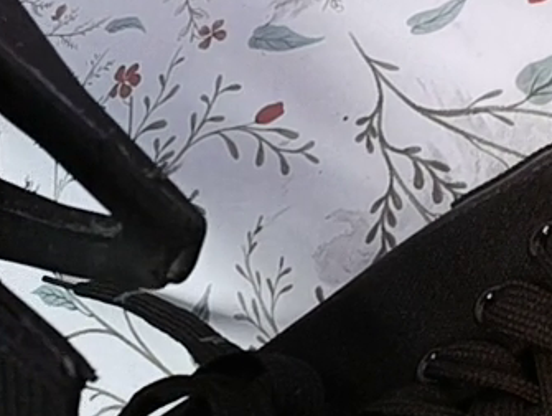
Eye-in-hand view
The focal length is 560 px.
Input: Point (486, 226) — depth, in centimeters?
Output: approximately 11.3 centimeters
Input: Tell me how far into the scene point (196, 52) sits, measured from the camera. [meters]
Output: approximately 0.224 meters
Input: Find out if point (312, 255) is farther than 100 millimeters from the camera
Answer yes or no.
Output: yes
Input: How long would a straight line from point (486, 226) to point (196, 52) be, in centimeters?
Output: approximately 15.0 centimeters
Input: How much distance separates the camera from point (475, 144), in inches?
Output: approximately 6.1 inches
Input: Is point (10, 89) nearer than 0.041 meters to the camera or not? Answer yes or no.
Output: no
